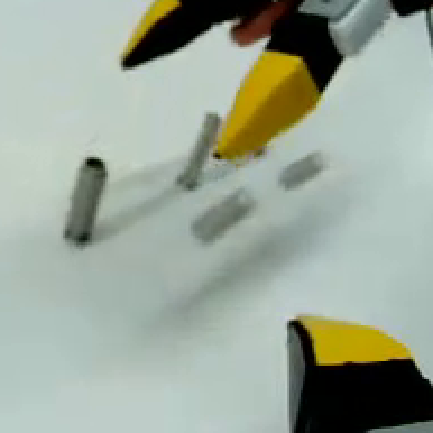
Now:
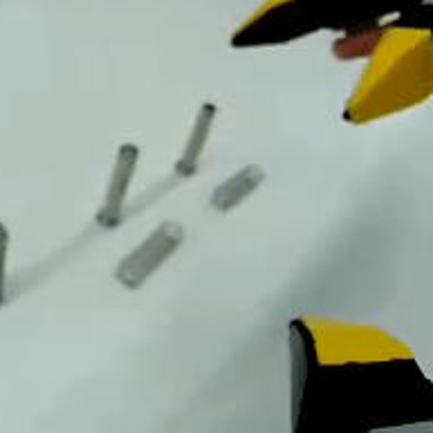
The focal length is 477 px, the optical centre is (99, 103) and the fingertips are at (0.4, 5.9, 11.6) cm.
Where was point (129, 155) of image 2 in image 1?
[212, 123]
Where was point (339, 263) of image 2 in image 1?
[390, 249]
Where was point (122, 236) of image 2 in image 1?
[200, 197]
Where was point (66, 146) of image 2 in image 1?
[152, 117]
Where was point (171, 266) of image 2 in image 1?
[242, 232]
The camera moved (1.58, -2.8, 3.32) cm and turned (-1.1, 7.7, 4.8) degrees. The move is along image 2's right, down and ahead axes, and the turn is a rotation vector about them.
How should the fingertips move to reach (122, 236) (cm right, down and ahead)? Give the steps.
In image 1: (200, 197)
Lens distortion: small
Without the rotation = (200, 197) rotated by (1.1, -7.7, -4.8) degrees = (141, 180)
Disparity in y = 180 - 236 = -56 px
Pixels from centre = 180 - 103 = 77 px
Depth = (focal length * move down - pixels from centre * move ahead) / disparity = (477 * (-2.8) - 77 * 3.32) / (-56) = (-1335.6 - 255.64) / (-56) = -1591.24 / (-56) = 28.4 cm
Right of the camera ≈ 1.4 cm
Down from the camera ≈ 8.1 cm
From the fingertips = (right, down, depth) - fingertips = (1.4, 8.1, 28.4) - (0.4, 5.9, 11.6) = (1.0, 2.2, 16.8) cm
Would closing now pinch that exact spot? no
